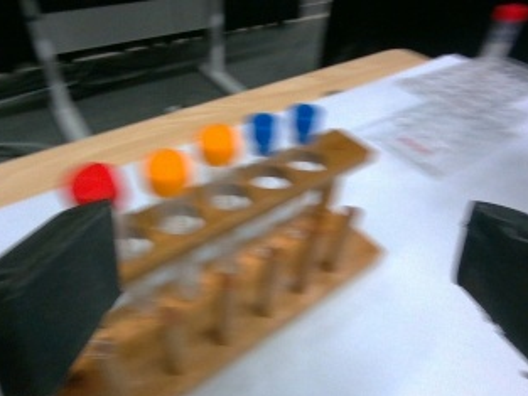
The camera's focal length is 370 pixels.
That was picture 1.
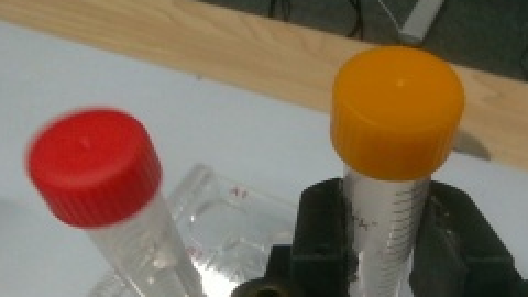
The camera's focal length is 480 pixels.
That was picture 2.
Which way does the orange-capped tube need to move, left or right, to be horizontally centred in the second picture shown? left
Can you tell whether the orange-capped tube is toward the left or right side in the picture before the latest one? left
